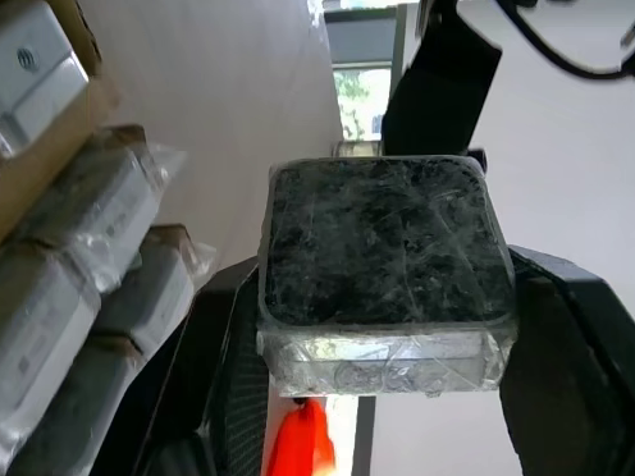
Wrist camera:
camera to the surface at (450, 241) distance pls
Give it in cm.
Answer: 8.8 cm
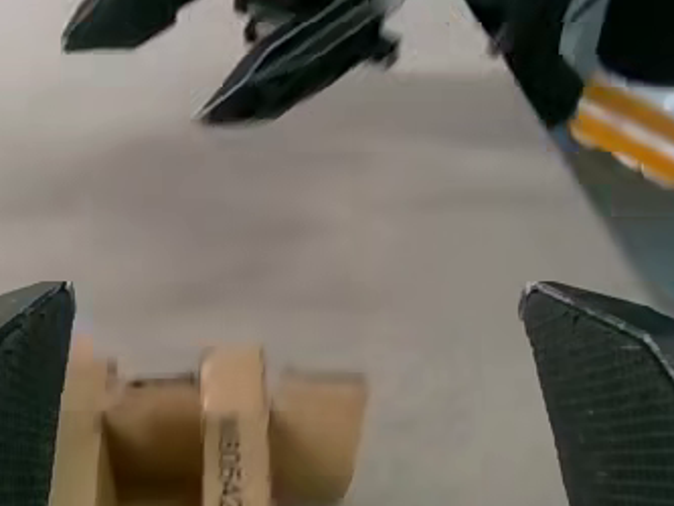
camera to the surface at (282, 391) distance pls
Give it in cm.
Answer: 20.8 cm
